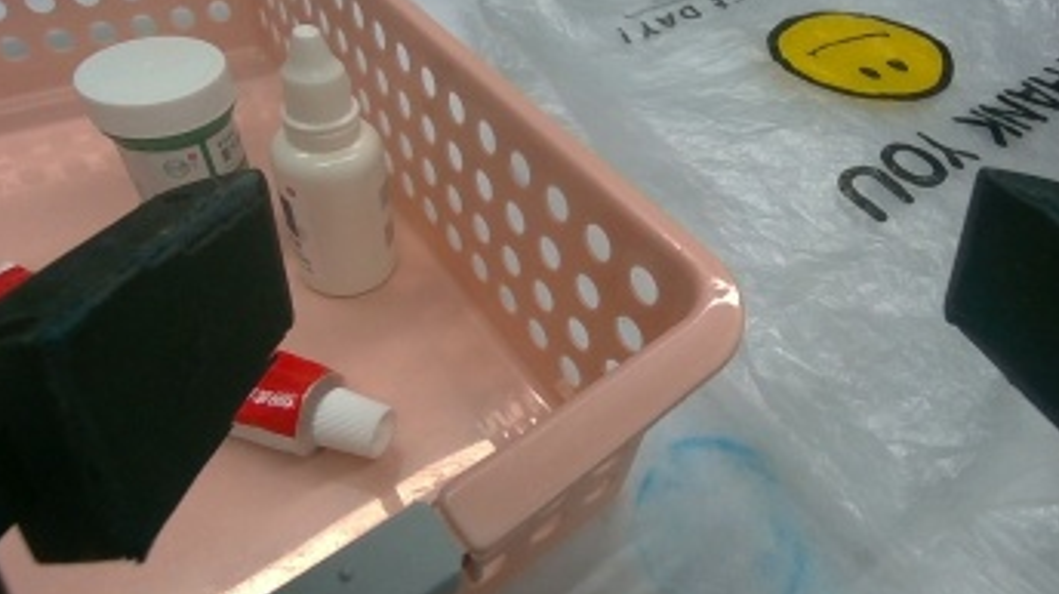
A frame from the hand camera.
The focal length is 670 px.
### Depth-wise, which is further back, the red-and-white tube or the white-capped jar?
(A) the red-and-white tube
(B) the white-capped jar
(B) the white-capped jar

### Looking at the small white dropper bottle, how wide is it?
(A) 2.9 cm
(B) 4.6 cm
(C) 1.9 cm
(A) 2.9 cm

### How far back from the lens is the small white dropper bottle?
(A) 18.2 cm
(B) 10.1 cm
(A) 18.2 cm

